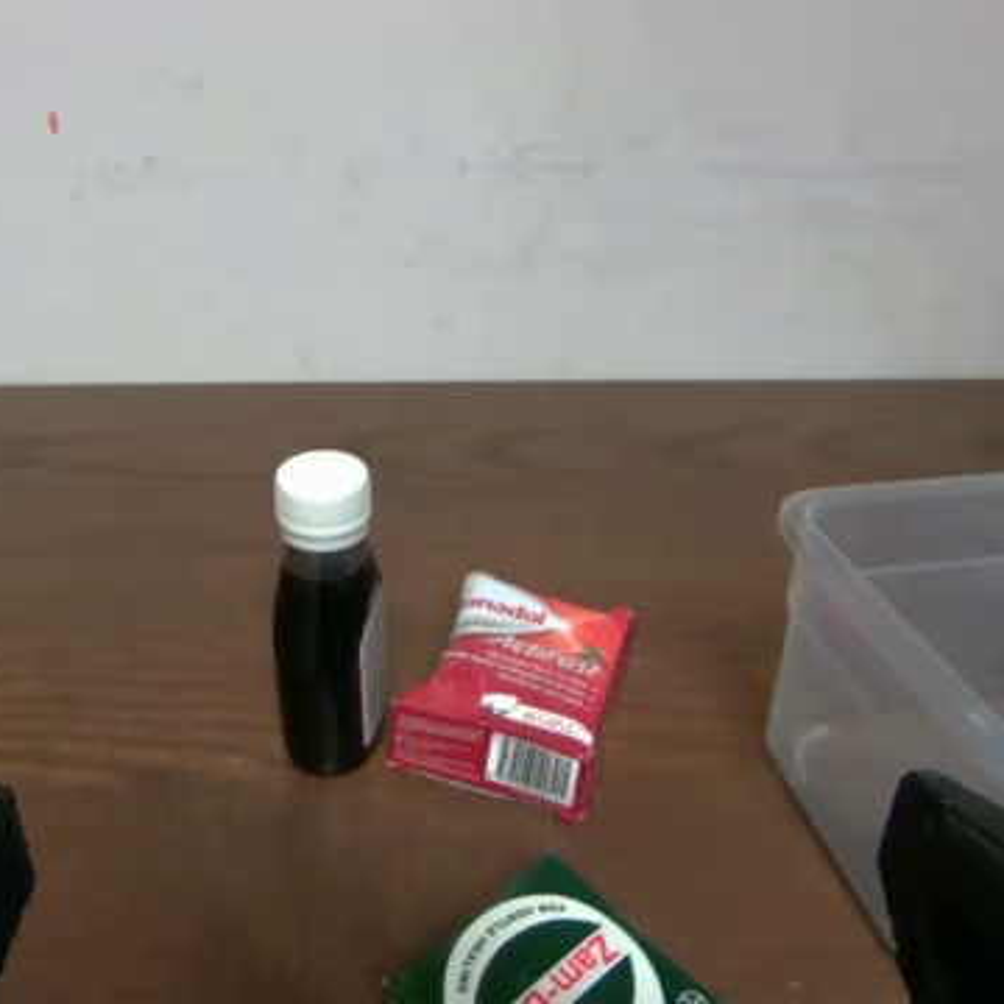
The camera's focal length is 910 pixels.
Q: is the container near column 963, row 573 left or right of the bottle in this picture?
A: right
Q: Is the bottle too wide for gripper fingers that max out at 0.052 m?
A: no
